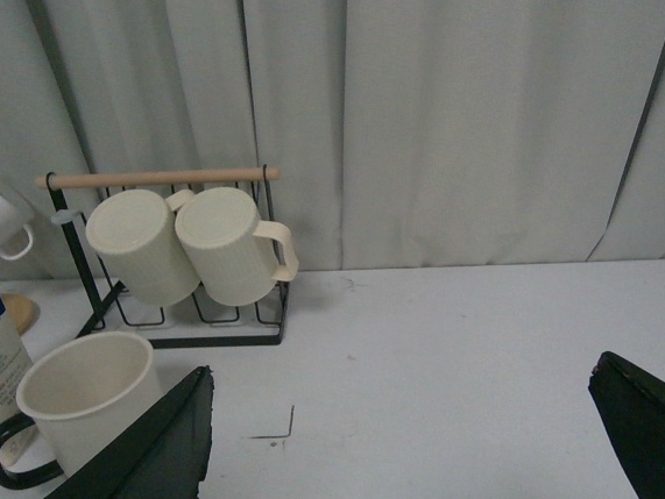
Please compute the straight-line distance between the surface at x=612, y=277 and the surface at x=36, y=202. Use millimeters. 736
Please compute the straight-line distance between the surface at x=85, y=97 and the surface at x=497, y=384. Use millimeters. 522
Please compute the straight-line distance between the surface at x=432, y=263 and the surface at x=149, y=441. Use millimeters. 584
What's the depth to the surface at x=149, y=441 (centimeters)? 7.5
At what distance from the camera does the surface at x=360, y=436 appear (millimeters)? 396
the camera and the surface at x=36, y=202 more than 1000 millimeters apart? no
